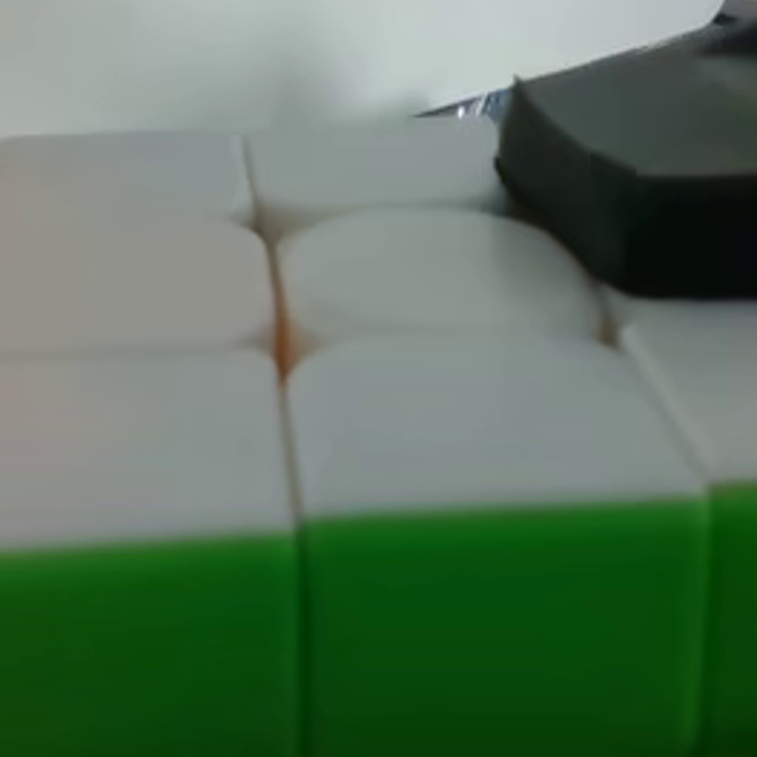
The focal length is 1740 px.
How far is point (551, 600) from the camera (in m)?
0.075
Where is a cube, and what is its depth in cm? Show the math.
Pixel: (497, 488)
Opposite edges: (304, 602), (702, 579)
Size in the image = sqrt((702 - 304)^2 + (602 - 579)^2) = 399 px
Real size: about 1.7 cm
Depth = focal length * real size / size in the image = 1740 * 1.7 / 399 = 7.4 cm
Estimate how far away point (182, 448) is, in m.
0.078
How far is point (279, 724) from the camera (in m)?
0.074
